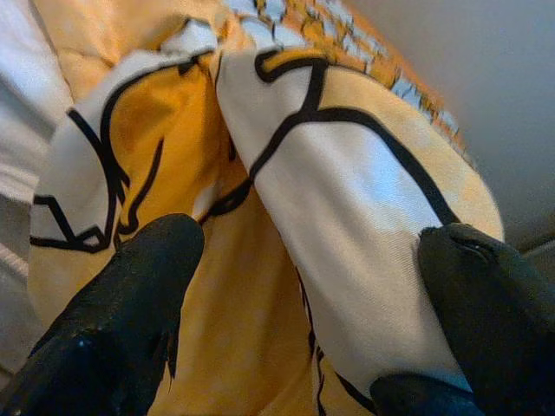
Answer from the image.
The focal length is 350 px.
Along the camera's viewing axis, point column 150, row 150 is 225 millimetres out.
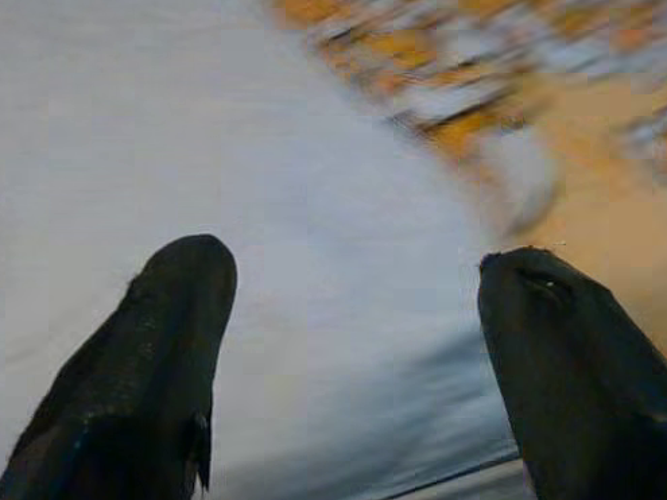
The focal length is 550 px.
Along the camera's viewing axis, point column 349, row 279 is 381 millimetres out.
